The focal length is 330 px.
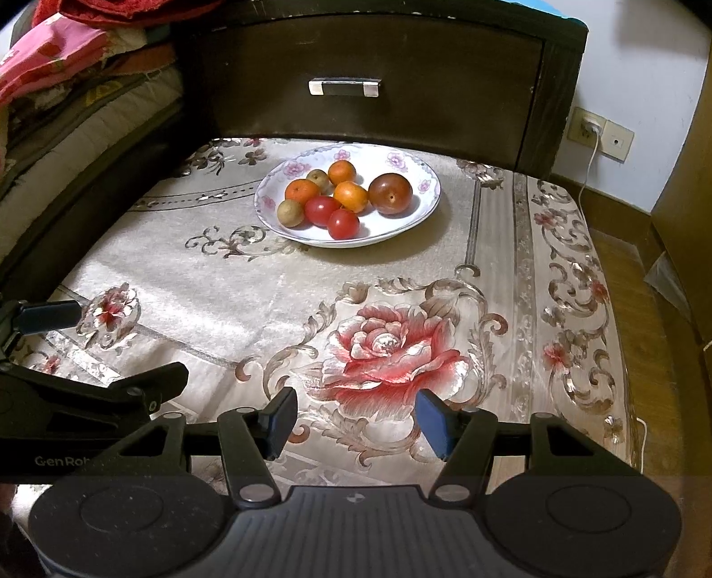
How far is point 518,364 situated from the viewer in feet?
0.692

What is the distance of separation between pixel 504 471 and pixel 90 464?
0.609 ft

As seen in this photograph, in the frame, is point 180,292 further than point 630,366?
No

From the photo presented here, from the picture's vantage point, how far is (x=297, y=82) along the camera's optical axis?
1.239 feet

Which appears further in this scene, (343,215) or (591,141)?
(591,141)

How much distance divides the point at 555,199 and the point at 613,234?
0.614m

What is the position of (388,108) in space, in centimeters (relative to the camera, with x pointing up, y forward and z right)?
(22.9, 37.4, 4.0)

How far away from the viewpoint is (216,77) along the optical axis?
1.288 ft

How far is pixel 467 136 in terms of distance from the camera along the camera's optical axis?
369 millimetres

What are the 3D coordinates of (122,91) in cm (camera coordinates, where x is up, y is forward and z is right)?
(28.4, 31.6, -32.2)

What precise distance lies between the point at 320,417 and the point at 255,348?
73 mm

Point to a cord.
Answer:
(592,124)

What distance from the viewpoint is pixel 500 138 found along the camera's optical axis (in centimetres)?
35.4

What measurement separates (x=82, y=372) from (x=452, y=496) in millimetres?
309

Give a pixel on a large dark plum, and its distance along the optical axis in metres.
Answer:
(390,188), 0.290 metres

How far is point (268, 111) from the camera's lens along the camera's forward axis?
423 millimetres

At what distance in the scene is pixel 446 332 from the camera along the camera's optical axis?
9.20 inches

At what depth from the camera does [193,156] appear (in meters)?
0.456

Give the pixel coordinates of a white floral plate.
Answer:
(418, 209)

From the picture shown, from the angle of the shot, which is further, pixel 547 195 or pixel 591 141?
pixel 591 141
